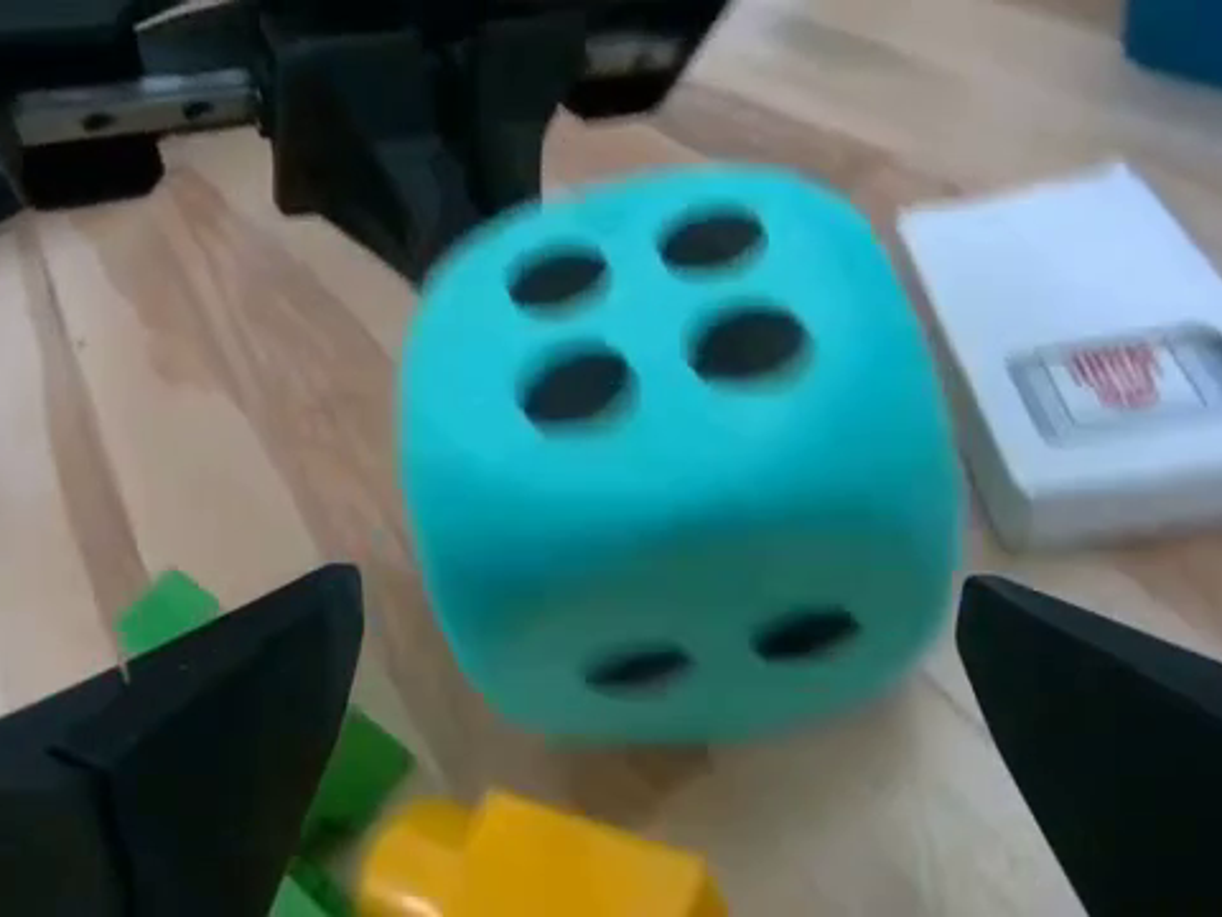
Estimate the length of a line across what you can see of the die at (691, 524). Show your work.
True size ≈ 9.5 cm
Endpoints: (607, 185), (744, 736)
Size in the image = sqrt((744 - 607)^2 + (736 - 185)^2) = 568 px
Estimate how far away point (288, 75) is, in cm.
16.9
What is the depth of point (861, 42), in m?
0.316
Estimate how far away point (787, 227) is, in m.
0.111
